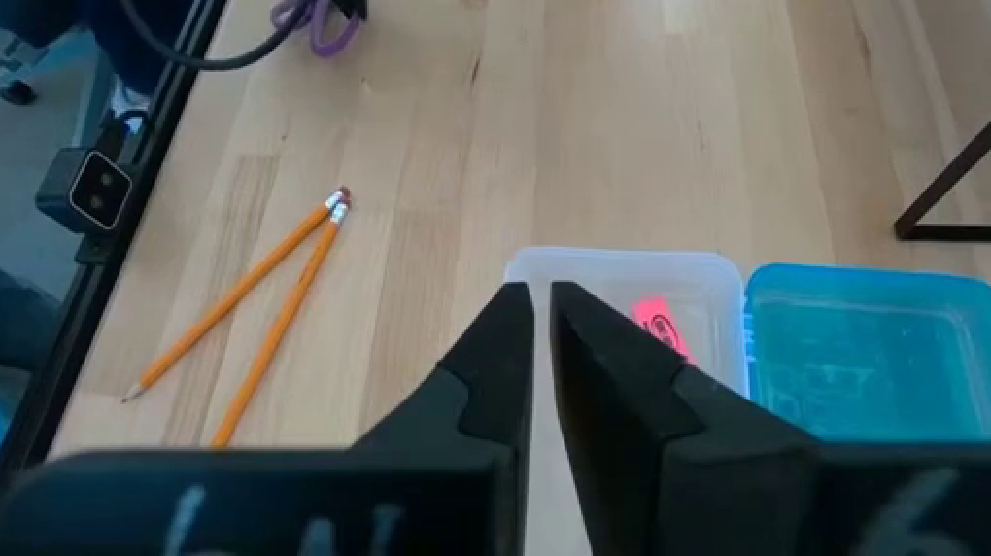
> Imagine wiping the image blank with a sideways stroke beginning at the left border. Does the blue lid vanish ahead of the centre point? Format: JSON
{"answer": "no"}
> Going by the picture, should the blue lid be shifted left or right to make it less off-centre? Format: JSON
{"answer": "left"}
